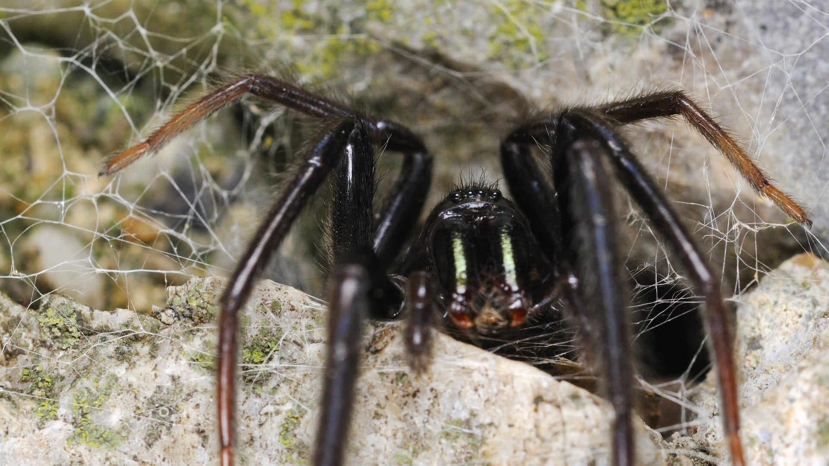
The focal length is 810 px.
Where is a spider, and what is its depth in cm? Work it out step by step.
Position in the image: (473, 243)
Endpoints: (100, 173), (807, 223)
Apparent span = sqrt((807 - 100)^2 + (223 - 173)^2) = 709 px
Real span ≈ 2.7 cm
Distance from the camera = focal length * real span / apparent span = 810 * 2.7 / 709 = 3.1 cm
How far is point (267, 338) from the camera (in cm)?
3.2
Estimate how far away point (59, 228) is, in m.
0.042
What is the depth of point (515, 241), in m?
0.031
